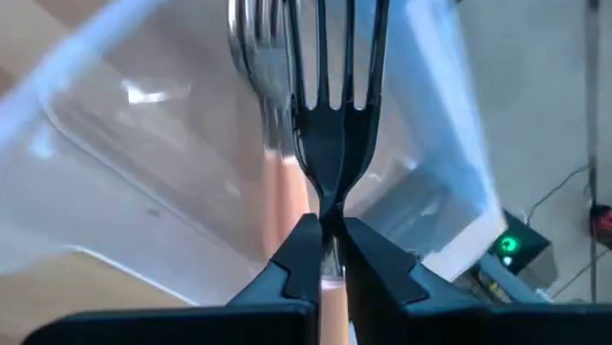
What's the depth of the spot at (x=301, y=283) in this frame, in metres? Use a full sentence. The spot at (x=301, y=283) lies at roughly 0.064 metres from the camera.
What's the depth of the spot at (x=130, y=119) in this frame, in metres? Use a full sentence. The spot at (x=130, y=119) lies at roughly 0.166 metres from the camera.
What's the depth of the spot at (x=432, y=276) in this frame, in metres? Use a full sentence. The spot at (x=432, y=276) lies at roughly 0.069 metres from the camera.
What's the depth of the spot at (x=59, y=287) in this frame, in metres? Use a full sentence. The spot at (x=59, y=287) lies at roughly 0.193 metres from the camera.
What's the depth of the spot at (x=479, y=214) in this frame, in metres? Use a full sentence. The spot at (x=479, y=214) lies at roughly 0.345 metres from the camera.
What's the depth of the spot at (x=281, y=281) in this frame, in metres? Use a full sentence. The spot at (x=281, y=281) lies at roughly 0.065 metres from the camera.
